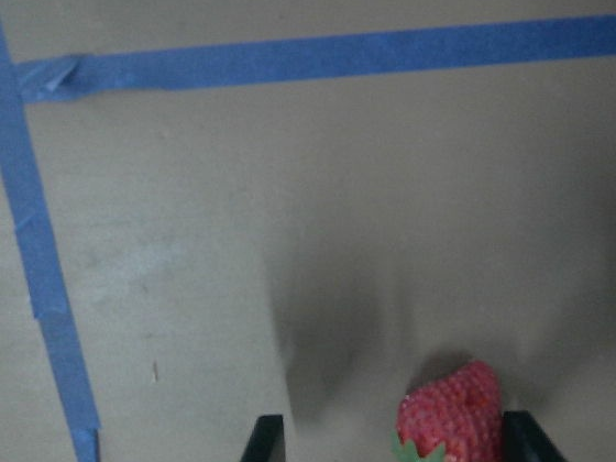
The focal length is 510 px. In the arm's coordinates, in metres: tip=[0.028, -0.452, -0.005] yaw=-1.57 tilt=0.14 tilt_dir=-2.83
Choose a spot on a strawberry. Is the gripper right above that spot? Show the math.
Strawberry: pixel (448, 422)
Going straight down, the gripper lands at: (392, 437)
Gap right in the picture ≈ 0.013 m
Gap up in the picture ≈ 0.018 m
Picture right, in the arm's axes = (cos(yaw), sin(yaw)) = (cos(-1.57), sin(-1.57)) = (0.001, -1.000)
Picture up, in the arm's axes = (-sin(yaw), cos(yaw)) = (1.000, 0.001)
Move = gap right × picture right + gap up × picture up = 0.013 × (0.001, -1.000) + 0.018 × (1.000, 0.001) = (0.018, -0.013) m
Target = tip + move = (0.028, -0.452) + (0.018, -0.013) = (0.046, -0.465) m
Distance to move = √(0.018² + (-0.013)²) = 0.022 m
Lined up (within 0.02 m)? 0.022 ≥ 0.02, so no
